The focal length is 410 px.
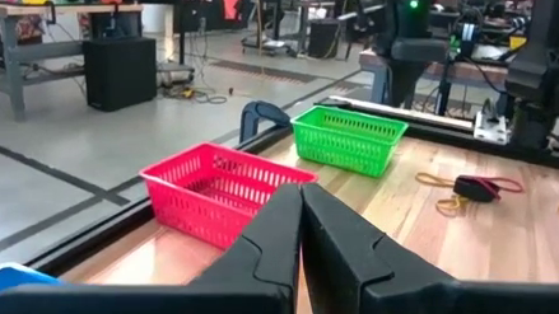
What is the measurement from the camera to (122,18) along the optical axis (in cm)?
356.8

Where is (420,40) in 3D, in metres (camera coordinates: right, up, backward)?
(0.166, 0.138, -0.484)

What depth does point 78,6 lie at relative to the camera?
2728 mm

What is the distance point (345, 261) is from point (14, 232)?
2.130 meters

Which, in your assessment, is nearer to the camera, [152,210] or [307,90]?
[152,210]

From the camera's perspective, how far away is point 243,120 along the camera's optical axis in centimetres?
74.6

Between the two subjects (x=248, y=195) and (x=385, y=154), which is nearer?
(x=248, y=195)

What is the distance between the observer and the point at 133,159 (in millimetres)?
2610

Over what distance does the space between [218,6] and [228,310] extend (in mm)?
5424

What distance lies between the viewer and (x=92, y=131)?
3.002m

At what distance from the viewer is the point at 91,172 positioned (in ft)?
7.860

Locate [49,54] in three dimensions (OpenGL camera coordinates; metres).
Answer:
(-1.873, 0.836, -3.219)

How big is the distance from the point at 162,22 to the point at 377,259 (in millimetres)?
5165

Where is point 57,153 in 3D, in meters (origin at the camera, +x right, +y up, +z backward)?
(-1.431, 0.025, -2.601)

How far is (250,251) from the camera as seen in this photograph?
0.226 feet

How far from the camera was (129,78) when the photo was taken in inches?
138.07

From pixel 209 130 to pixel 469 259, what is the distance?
2.914m

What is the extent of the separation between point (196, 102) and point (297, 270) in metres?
3.948

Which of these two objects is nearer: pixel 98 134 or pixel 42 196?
pixel 42 196

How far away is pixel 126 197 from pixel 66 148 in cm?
85.7

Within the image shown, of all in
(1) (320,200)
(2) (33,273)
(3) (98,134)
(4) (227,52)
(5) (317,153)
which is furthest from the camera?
(4) (227,52)

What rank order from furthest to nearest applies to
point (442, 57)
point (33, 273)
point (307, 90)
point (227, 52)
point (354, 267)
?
point (227, 52) → point (307, 90) → point (442, 57) → point (33, 273) → point (354, 267)

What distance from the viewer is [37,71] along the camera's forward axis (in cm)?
355.5
